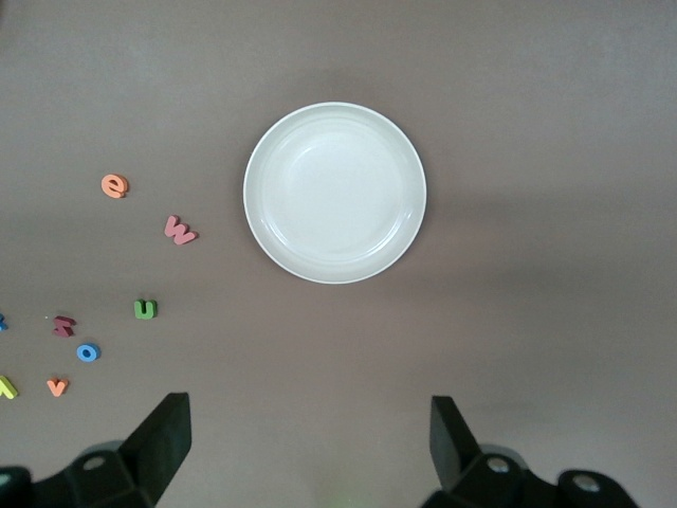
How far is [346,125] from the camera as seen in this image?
0.435 metres

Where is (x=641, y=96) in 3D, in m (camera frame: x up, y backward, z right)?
(0.171, -0.435, 0.323)

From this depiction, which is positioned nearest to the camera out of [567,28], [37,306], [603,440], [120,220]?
[567,28]

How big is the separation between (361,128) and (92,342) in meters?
0.436

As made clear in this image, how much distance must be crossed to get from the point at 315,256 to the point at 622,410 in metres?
0.469

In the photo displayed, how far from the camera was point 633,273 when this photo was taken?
0.495 m

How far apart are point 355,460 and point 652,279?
0.455 meters

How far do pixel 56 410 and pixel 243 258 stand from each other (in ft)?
1.164

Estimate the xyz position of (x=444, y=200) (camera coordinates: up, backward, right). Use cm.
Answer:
(6.3, -47.0, 11.9)

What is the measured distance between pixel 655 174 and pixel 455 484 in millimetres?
505

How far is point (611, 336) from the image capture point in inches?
20.46

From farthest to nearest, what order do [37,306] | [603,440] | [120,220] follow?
[603,440]
[37,306]
[120,220]

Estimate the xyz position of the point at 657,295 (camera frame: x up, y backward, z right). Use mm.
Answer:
(-50, -503, 392)

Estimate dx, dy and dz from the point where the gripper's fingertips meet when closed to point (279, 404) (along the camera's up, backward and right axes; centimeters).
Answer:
(-14.3, -39.2, -7.3)

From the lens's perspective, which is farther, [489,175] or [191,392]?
[191,392]

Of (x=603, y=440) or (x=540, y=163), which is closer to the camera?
(x=540, y=163)

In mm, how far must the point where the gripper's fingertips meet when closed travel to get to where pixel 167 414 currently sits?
57

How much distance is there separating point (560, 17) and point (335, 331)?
1.392 feet

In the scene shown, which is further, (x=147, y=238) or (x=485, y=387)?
(x=485, y=387)

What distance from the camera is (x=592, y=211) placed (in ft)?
1.550

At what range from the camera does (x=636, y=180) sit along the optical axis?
46.2 centimetres

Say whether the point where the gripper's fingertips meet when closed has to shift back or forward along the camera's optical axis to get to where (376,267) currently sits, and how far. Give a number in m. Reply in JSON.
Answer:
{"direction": "forward", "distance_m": 0.313}

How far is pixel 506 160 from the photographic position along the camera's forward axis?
17.97 inches

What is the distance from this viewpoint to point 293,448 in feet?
1.897

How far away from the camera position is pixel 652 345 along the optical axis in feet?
1.717

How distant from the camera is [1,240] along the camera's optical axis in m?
0.489

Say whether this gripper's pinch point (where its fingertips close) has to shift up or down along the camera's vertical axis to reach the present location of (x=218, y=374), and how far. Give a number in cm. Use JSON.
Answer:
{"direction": "down", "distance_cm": 9.7}
